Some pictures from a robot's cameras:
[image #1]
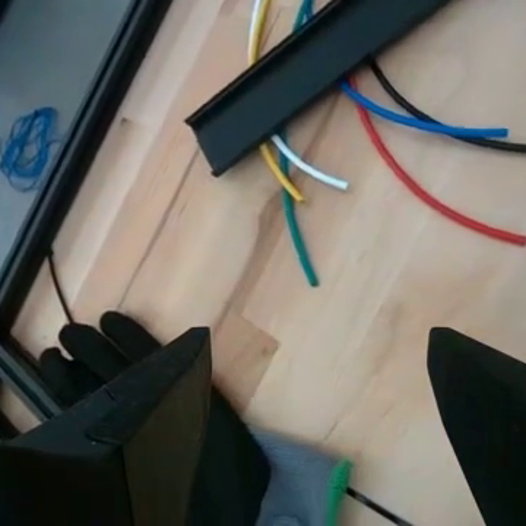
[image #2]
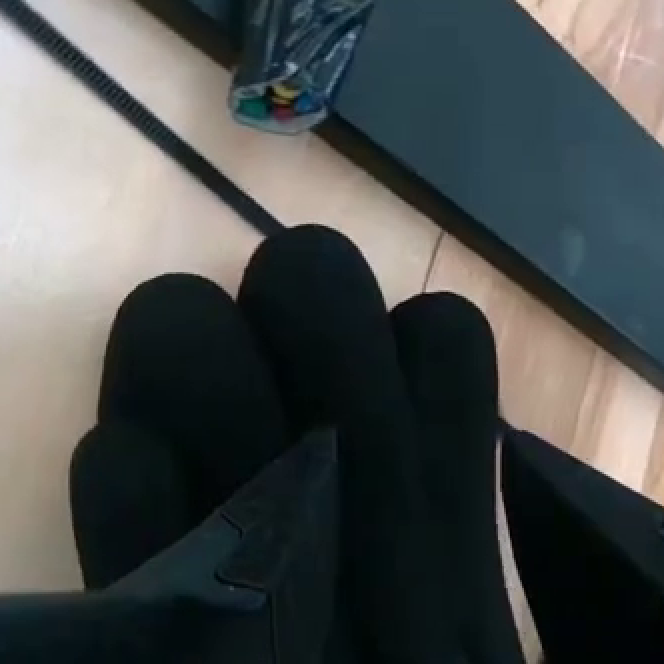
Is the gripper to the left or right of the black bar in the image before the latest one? Left
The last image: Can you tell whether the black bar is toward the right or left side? Right
